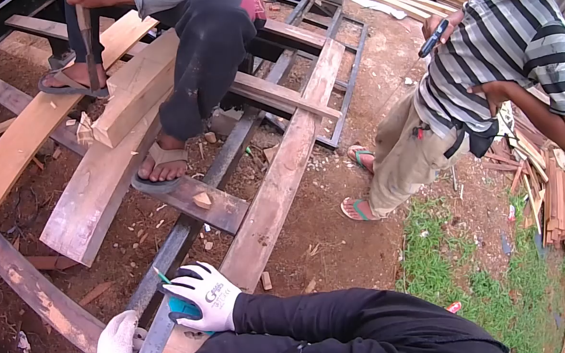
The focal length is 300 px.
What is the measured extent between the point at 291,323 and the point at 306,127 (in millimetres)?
607

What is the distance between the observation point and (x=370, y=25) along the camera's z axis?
2.84m

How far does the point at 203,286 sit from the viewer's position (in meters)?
0.46

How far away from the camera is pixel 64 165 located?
4.771 feet

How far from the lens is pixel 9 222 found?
122.0cm

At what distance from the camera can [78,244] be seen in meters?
0.49

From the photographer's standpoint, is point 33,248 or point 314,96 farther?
point 33,248

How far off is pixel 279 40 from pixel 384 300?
120.9 cm

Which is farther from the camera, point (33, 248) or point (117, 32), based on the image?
point (33, 248)

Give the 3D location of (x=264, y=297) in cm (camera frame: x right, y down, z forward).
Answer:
(-2.5, 20.7, 47.4)

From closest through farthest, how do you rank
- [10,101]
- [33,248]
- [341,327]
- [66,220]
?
[341,327], [66,220], [10,101], [33,248]

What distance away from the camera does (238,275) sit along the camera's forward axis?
62.3 centimetres

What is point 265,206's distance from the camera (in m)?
0.72

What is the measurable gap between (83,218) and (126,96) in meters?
0.31

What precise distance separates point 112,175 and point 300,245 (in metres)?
1.06

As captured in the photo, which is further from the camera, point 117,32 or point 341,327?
point 117,32

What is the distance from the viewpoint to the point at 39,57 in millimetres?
2041

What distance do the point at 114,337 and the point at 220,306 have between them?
20.8 centimetres

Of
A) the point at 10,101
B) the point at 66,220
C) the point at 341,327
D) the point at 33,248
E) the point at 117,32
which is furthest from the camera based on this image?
the point at 33,248

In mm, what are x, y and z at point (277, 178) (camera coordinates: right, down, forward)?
(-14, 4, 770)

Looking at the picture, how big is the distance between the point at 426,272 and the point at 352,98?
133.4cm

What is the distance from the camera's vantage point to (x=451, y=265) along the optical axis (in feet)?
5.21

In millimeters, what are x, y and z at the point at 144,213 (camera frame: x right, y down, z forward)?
(-715, 203, 1414)
